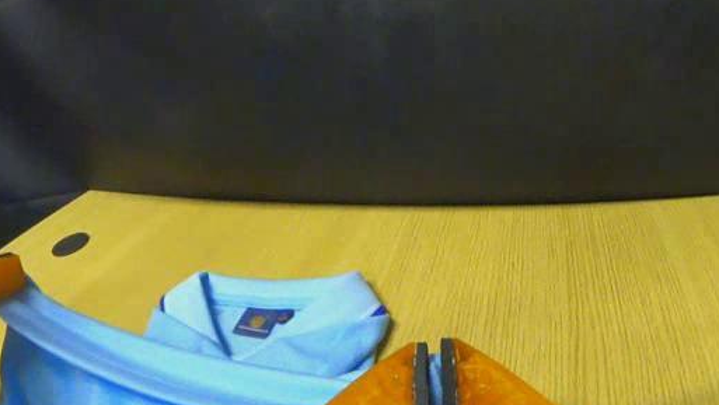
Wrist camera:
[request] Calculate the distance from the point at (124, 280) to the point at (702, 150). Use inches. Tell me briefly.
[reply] About 22 inches apart.
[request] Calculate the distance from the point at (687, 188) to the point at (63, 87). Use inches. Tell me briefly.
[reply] About 28 inches apart.
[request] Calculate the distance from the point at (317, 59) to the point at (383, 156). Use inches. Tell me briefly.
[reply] About 5 inches apart.
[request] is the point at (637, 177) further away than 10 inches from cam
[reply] yes
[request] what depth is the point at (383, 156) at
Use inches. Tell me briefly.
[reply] That's 16 inches.
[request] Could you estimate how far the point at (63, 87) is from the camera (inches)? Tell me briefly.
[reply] 18 inches.
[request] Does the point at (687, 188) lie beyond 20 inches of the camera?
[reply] no
